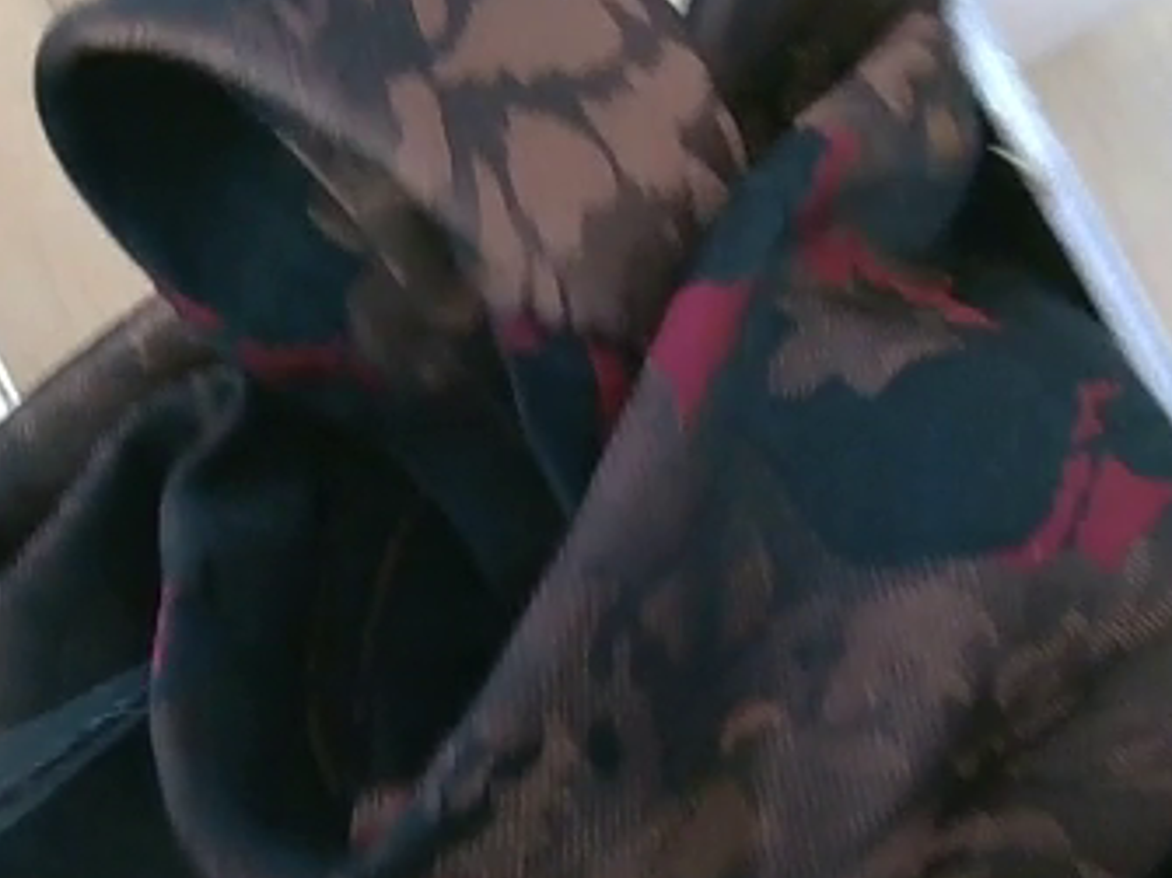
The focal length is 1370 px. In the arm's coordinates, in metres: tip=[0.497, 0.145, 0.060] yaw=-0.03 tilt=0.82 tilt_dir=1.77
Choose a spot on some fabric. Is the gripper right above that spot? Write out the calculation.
Fabric: pixel (704, 634)
Going straight down, the gripper lands at: (649, 653)
Error right in the image ≈ 0.018 m
Error up in the image ≈ 0.014 m
Image right, in the arm's axes = (cos(yaw), sin(yaw)) = (cos(-0.03), sin(-0.03)) = (1.000, -0.030)
Image up, in the arm's axes = (-sin(yaw), cos(yaw)) = (0.030, 1.000)
Move = error right × image right + error up × image up = 0.018 × (1.000, -0.030) + 0.014 × (0.030, 1.000) = (0.018, 0.013) m
Target = tip + move = (0.497, 0.145) + (0.018, 0.013) = (0.515, 0.158) m
Distance to move = √(0.018² + 0.013²) = 0.022 m
Lined up (within 0.02 m)? 0.022 ≥ 0.02, so no
